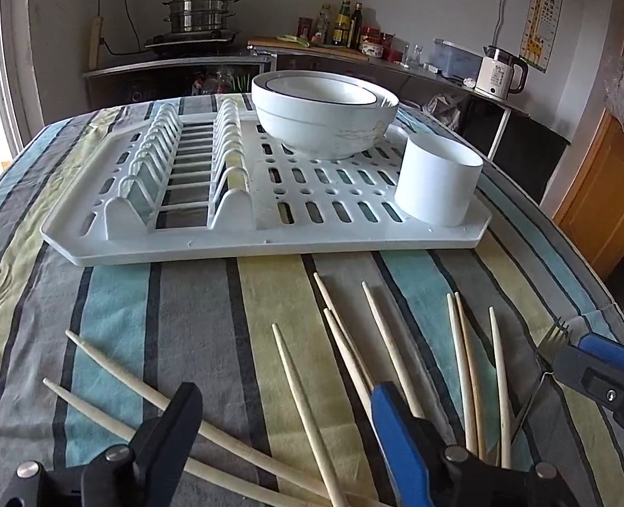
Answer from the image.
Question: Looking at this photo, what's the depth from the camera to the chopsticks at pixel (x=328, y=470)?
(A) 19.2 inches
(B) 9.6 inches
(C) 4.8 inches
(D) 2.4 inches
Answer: C

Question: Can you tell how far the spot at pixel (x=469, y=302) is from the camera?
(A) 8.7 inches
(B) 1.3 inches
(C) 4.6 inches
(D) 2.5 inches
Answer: A

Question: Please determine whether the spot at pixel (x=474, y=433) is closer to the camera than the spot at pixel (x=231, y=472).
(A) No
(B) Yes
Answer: A

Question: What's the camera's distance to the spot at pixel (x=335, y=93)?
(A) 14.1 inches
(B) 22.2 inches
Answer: A

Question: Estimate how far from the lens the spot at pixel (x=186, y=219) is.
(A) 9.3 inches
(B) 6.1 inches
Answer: A

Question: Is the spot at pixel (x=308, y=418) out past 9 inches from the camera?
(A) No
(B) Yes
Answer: A

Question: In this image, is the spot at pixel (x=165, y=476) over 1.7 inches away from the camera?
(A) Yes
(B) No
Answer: A

